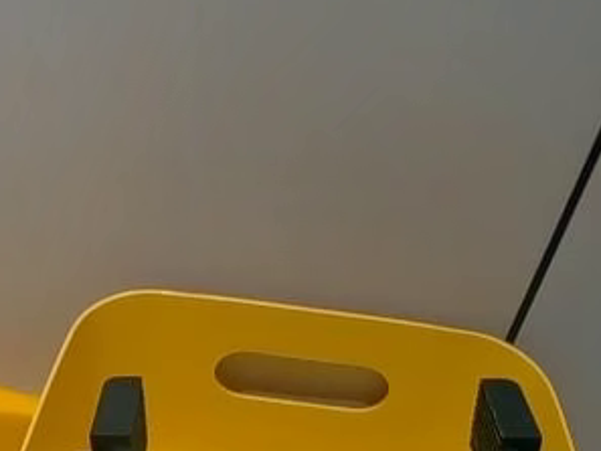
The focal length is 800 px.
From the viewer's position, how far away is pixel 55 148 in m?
0.305

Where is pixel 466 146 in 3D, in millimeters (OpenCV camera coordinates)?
(60, -29, 296)

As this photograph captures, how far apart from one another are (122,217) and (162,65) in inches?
2.88

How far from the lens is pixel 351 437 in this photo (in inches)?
15.32

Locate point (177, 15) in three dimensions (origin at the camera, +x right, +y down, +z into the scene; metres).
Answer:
(-0.042, -0.071, 0.269)

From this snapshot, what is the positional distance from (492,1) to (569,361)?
0.177 meters

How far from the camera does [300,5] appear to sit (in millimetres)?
264

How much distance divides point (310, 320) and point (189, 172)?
8.7 centimetres

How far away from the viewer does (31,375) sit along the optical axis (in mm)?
390

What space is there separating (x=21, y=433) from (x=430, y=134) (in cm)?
21.6

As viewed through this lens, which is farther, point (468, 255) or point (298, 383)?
point (298, 383)

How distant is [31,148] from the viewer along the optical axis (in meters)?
0.306

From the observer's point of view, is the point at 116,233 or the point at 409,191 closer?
the point at 409,191

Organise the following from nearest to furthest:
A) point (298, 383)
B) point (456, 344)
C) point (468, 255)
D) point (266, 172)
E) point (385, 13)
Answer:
point (385, 13)
point (266, 172)
point (468, 255)
point (456, 344)
point (298, 383)

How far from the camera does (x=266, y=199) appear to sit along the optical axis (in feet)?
1.034

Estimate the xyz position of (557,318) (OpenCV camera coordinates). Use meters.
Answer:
(0.110, 0.040, 0.346)

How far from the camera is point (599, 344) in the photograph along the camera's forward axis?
0.353 m

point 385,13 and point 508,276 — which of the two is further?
point 508,276

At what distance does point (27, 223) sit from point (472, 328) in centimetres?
19.7

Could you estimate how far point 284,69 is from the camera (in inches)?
11.01

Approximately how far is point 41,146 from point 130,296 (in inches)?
2.89

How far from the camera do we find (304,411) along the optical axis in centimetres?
37.9

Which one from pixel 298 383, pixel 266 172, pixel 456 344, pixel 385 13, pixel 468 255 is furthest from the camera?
pixel 298 383
